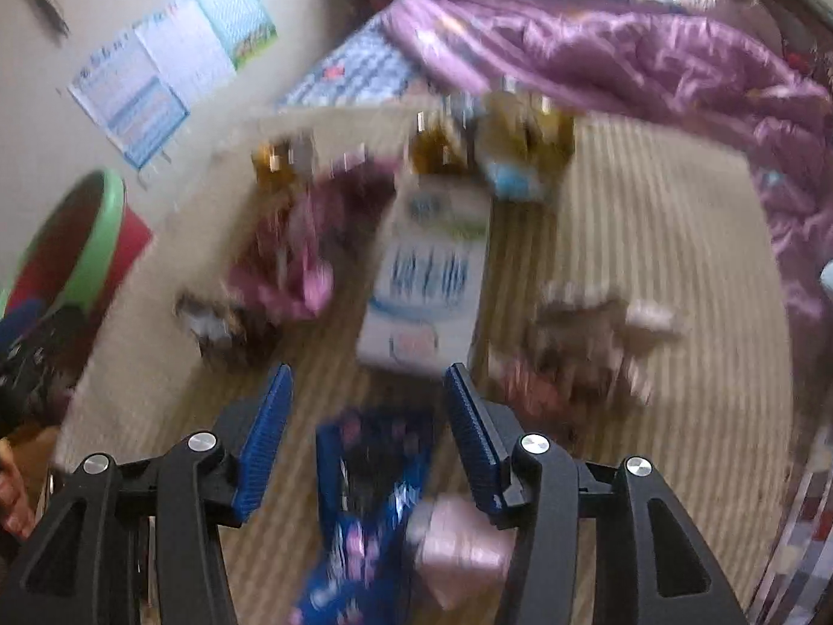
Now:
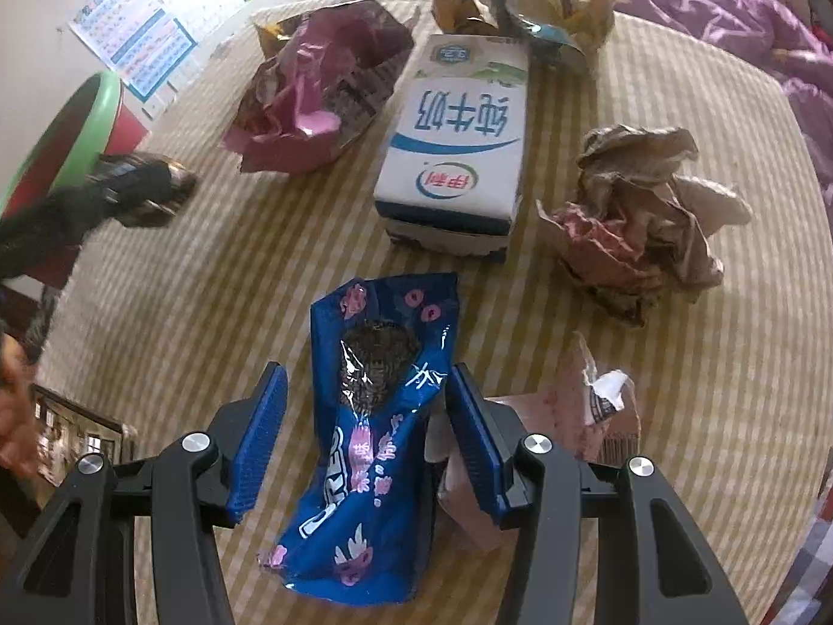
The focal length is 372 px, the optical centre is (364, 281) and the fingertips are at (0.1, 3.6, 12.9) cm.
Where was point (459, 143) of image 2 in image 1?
[425, 304]
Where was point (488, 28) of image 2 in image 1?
[458, 167]
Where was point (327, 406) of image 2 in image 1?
[329, 511]
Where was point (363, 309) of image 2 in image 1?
[358, 437]
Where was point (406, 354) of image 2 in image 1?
[391, 470]
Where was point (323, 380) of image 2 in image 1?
[326, 491]
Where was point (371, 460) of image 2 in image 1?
[363, 552]
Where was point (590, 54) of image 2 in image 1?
[550, 188]
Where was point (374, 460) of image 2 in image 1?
[364, 552]
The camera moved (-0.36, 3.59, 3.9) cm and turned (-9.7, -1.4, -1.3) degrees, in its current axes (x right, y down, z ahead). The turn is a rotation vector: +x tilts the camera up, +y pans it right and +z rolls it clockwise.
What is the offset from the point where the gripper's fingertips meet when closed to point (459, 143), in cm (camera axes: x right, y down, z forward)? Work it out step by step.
Same point in image 1: (425, 304)
Lens distortion: too large to triangulate
Estimated depth ~ 13.2 cm
Right of the camera ~ 3.6 cm
Down from the camera ~ -5.3 cm
Offset = (right, down, depth) - fingertips = (3.6, -5.3, 13.2) - (0.1, 3.6, 12.9) = (3.5, -8.9, 0.3) cm
Between the fingers? no
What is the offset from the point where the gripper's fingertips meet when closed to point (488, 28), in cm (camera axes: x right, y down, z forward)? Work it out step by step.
Same point in image 1: (458, 167)
Lens distortion: too large to triangulate
Estimated depth ~ 15.9 cm
Right of the camera ~ 6.8 cm
Down from the camera ~ -13.8 cm
Offset = (right, down, depth) - fingertips = (6.8, -13.8, 15.9) - (0.1, 3.6, 12.9) = (6.7, -17.4, 3.0) cm
Between the fingers? no
